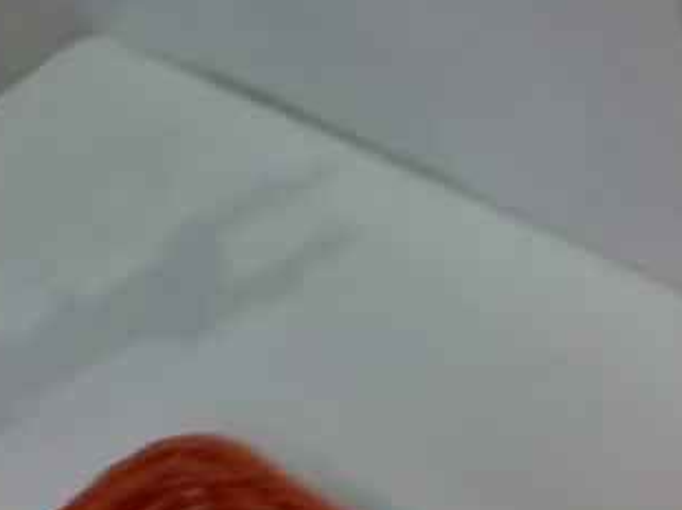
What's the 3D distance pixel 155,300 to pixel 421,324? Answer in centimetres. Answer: about 15.0 cm
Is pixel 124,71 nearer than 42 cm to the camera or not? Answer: no
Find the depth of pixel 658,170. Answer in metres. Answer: about 0.440 m
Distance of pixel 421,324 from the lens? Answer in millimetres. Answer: about 543 mm
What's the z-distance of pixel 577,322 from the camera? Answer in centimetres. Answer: about 50.9 cm
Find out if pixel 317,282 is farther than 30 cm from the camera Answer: yes
